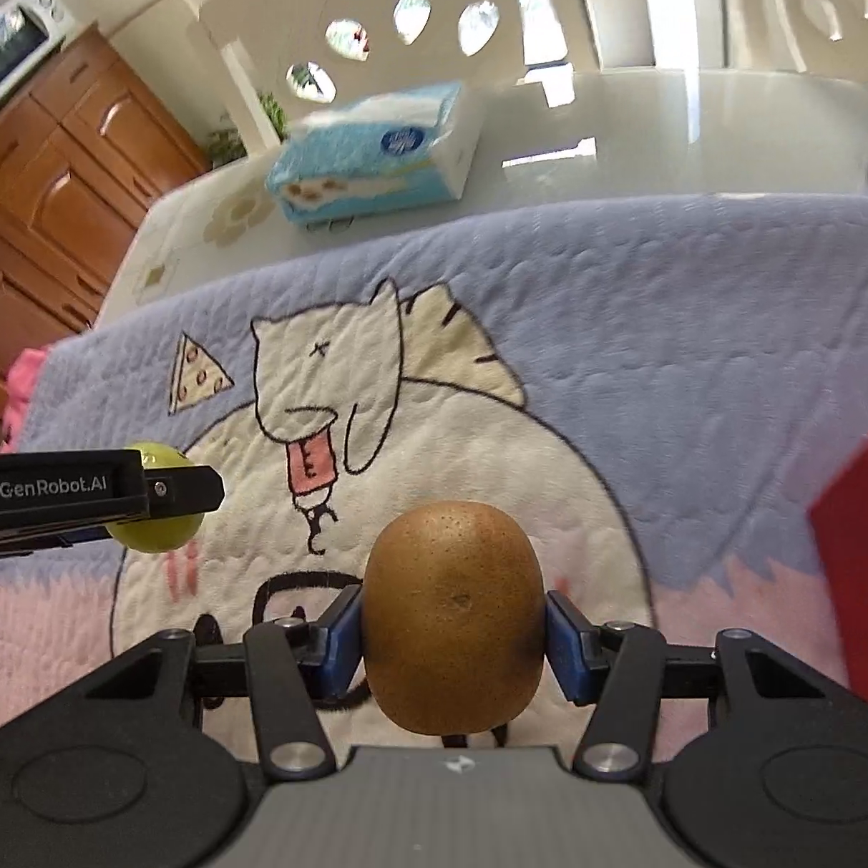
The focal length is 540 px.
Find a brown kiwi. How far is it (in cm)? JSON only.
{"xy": [451, 616], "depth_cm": 10.8}
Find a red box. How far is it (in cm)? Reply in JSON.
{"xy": [864, 537], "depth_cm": 12.7}
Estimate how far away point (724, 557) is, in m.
0.177
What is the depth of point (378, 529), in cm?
22.1
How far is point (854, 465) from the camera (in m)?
0.127
